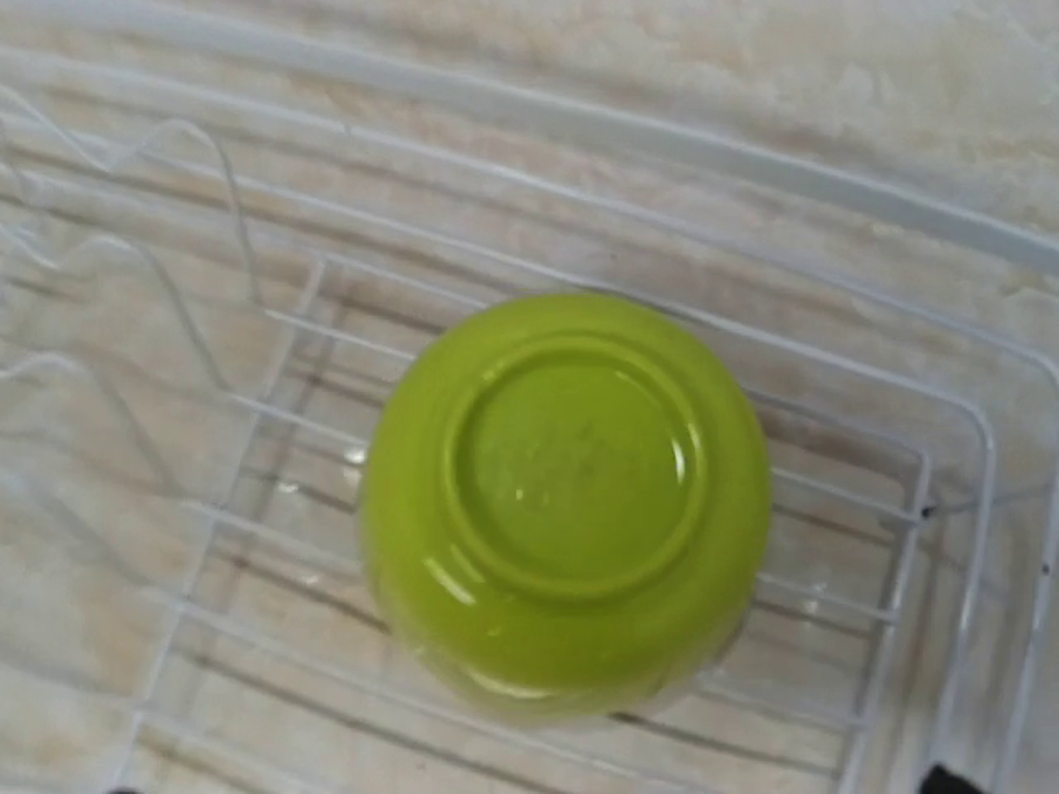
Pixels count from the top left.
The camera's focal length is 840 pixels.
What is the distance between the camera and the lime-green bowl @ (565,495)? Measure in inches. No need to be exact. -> About 7in from the camera.
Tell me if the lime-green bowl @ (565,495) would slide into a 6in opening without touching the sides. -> Yep.
